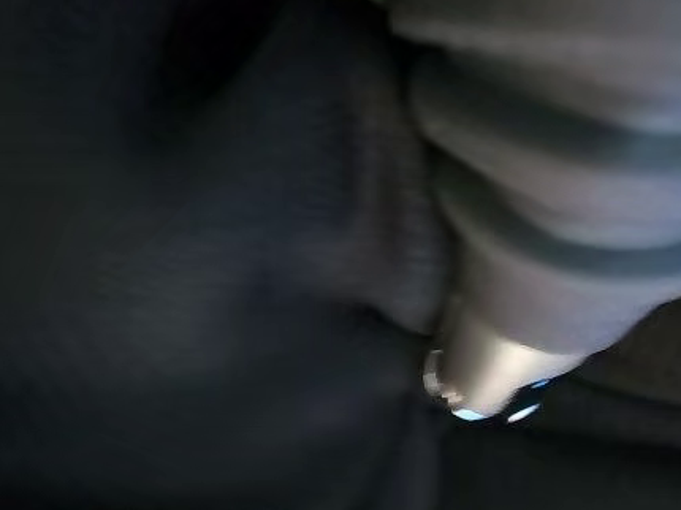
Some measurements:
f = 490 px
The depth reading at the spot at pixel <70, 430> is 6.5 centimetres.
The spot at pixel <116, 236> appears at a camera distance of 6.7 centimetres.
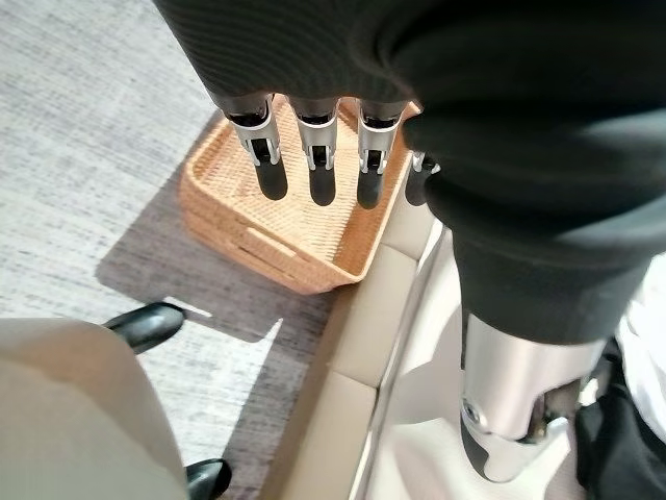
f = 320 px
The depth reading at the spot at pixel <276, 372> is 62.7 centimetres.
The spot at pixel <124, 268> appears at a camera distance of 53.9 centimetres.
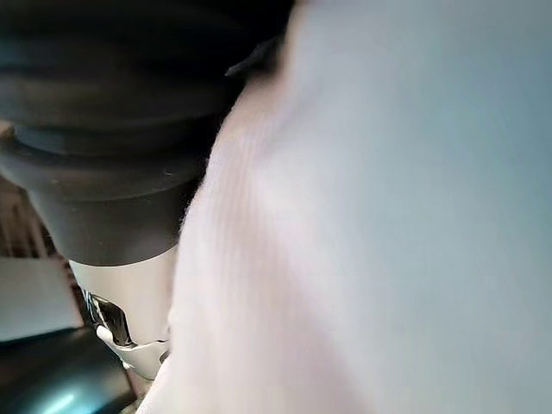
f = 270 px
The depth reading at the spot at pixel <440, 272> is 7.7 centimetres.
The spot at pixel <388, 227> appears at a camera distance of 8.2 centimetres.
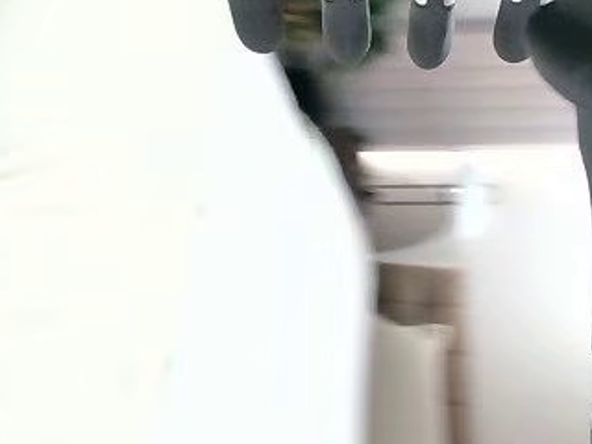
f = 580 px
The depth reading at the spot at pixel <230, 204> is 86.1 centimetres.
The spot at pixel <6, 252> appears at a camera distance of 48.3 centimetres.
